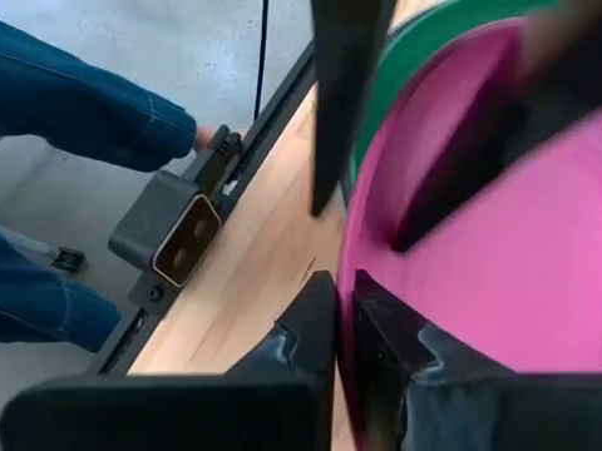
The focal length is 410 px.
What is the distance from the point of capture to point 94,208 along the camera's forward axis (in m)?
0.913

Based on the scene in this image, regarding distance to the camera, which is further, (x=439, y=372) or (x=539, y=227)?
(x=539, y=227)

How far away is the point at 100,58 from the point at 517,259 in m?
1.291

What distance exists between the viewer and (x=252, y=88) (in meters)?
1.108

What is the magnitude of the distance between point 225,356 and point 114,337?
6.0 centimetres

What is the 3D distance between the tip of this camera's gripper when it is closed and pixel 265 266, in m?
0.124

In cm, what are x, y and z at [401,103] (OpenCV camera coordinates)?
(2.9, -3.5, 11.9)

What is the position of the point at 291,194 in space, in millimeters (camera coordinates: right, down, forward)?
(-6, -18, 246)

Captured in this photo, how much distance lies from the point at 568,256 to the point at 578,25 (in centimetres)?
10.6

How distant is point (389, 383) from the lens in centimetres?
6.3

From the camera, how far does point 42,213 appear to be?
2.984 ft

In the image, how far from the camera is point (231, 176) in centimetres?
25.3

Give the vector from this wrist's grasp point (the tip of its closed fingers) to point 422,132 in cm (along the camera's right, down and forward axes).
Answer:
(2.8, -4.8, 1.9)

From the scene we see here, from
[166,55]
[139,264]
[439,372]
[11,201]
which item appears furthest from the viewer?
[166,55]

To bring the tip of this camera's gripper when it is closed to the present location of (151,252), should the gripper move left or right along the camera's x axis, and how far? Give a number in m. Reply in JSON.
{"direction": "left", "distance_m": 0.075}

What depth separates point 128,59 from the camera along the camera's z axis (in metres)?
1.151

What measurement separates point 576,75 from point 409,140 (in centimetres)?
5.0

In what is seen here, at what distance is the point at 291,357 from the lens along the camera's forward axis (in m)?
0.063

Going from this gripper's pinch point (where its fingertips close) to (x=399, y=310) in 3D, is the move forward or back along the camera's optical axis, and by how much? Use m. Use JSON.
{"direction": "back", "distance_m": 0.027}

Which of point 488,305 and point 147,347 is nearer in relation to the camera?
point 488,305

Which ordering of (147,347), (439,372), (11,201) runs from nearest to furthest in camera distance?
(439,372) < (147,347) < (11,201)

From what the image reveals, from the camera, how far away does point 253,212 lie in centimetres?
24.2

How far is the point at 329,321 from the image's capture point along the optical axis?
78mm

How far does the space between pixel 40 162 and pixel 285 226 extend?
37.61 inches

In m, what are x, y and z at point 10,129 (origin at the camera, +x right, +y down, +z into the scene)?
(-0.456, -0.151, 0.635)

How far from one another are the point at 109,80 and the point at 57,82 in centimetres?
8.6

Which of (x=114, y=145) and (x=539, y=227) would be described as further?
(x=114, y=145)
